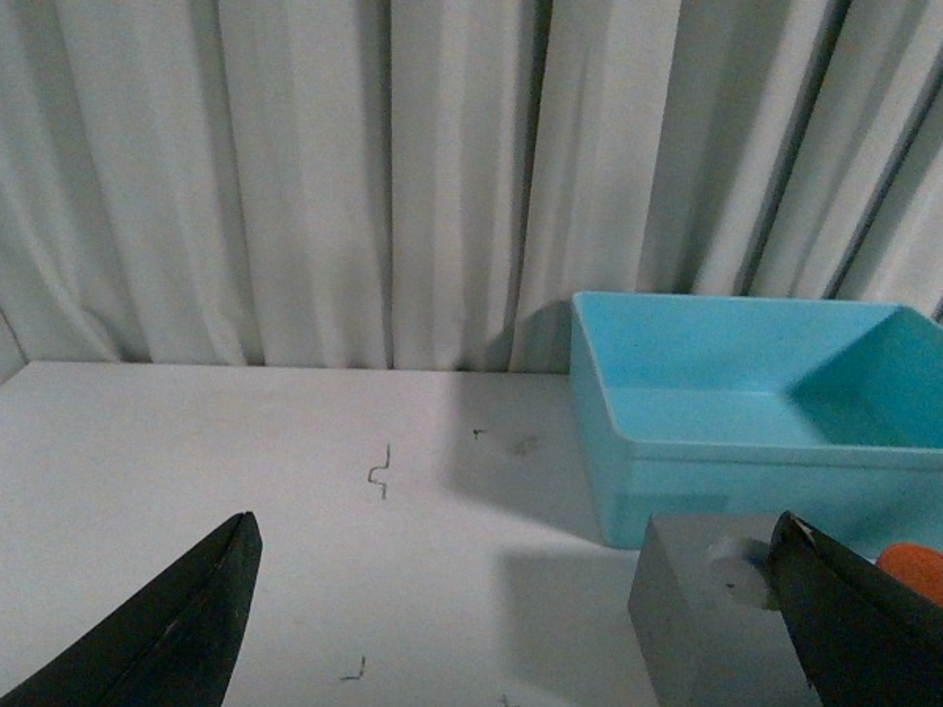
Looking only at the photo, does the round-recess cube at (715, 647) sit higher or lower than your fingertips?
lower
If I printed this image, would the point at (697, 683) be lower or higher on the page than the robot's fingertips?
lower
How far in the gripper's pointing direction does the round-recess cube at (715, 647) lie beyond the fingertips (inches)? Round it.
4 in
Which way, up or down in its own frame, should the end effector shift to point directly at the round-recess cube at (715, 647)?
down
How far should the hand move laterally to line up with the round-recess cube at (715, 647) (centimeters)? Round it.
right: 11 cm
